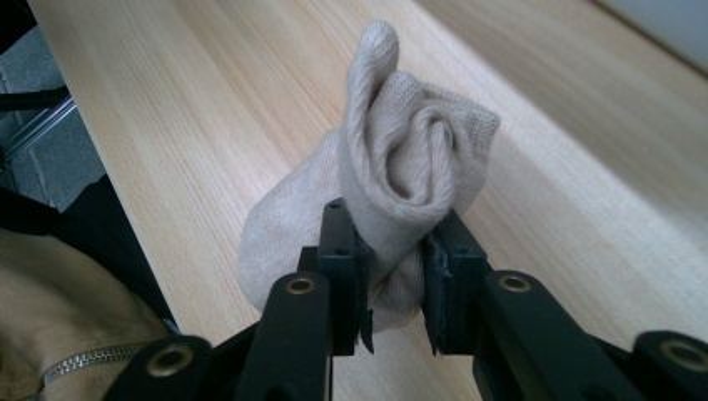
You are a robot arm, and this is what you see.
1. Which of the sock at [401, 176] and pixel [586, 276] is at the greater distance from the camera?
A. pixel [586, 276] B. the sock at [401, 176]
A
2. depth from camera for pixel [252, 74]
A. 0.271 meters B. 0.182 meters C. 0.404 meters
B
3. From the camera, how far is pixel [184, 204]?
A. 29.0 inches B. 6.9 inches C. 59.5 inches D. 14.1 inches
B
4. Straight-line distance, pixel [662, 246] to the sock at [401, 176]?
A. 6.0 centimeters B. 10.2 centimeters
B
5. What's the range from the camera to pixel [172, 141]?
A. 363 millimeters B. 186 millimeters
B
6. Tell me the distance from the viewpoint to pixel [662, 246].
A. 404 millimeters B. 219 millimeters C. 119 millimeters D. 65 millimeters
C
